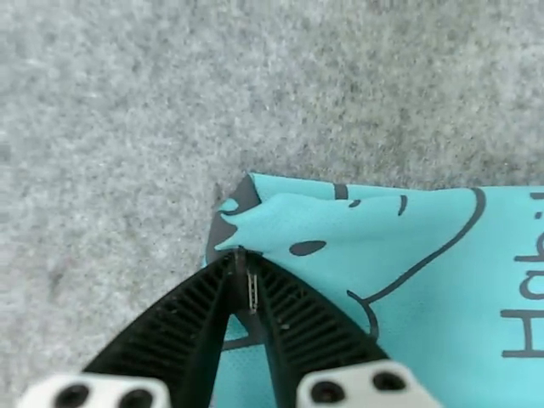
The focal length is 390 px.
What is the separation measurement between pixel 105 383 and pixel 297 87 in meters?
0.096

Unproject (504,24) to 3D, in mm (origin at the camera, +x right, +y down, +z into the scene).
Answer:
(83, -60, 132)

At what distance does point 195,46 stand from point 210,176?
0.130 ft

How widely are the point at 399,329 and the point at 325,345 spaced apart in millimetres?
52

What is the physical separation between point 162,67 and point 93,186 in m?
0.042

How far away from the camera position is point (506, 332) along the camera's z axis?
132 mm

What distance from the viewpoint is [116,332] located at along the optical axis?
0.126 m

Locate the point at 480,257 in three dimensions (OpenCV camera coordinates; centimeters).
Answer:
(7.2, 2.0, 12.9)

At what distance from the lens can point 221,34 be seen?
0.119 m

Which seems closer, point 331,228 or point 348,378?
point 348,378

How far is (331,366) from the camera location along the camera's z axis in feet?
0.269

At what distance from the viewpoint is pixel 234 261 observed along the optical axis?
0.391 feet

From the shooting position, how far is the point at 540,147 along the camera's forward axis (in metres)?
0.139

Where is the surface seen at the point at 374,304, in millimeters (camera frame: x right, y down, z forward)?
(36, 34, 125)

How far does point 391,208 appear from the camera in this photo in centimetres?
12.3

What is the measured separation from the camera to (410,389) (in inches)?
2.84

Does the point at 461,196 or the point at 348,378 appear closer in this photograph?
the point at 348,378

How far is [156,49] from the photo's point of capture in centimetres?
11.6

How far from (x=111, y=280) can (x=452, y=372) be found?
118 mm

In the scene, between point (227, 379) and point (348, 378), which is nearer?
point (348, 378)

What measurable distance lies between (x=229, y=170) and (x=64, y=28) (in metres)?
0.063
